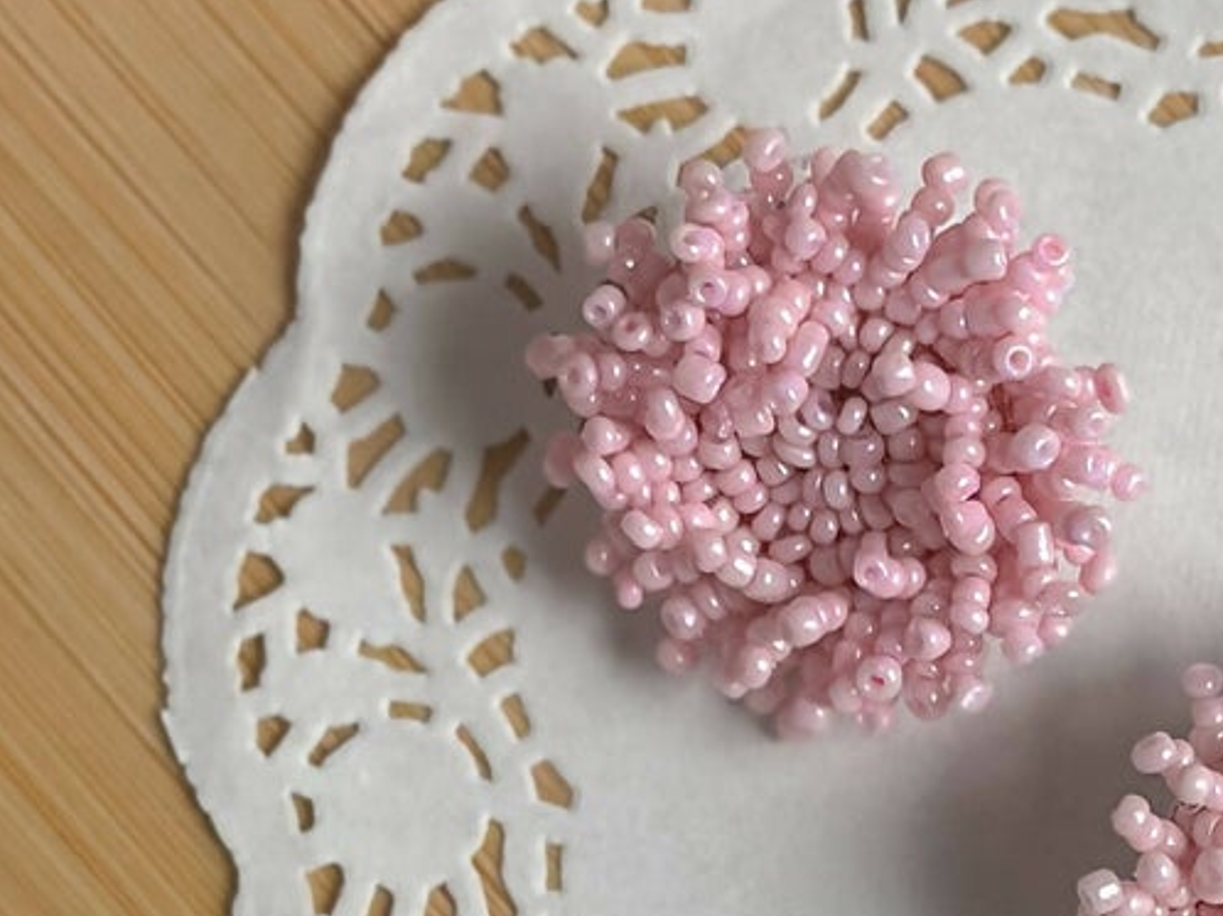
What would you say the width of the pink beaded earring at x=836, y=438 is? approx. 3.4 centimeters
